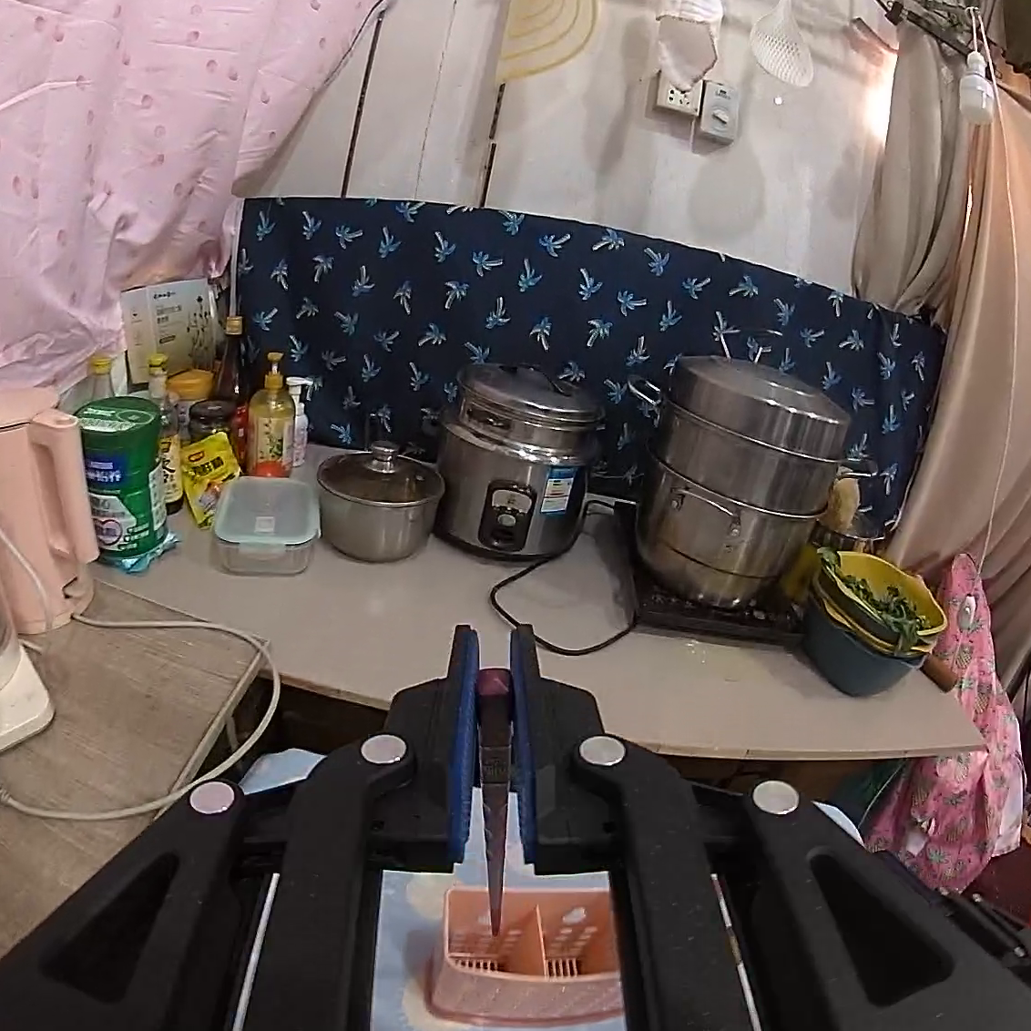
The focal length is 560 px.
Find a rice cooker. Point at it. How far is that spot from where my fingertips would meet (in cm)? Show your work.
Where the fingertips would meet: pixel (492, 640), depth ≈ 13.1 cm
Rice cooker: pixel (519, 435), depth ≈ 77.2 cm
Forward = object depth − fingertip depth = 77.2 − 13.1 = 64.1 cm
Right of the fingertips ≈ 3.6 cm
Down from the fingertips ≈ -11.6 cm
Distance = √(forward² + right² + down²) = √(64.1² + 3.6² + (-11.6)²) = 65.2 cm
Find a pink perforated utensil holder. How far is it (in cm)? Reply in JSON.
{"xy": [539, 954], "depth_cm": 27.6}
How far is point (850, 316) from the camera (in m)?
0.896
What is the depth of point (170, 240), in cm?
76.7
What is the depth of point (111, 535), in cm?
60.4
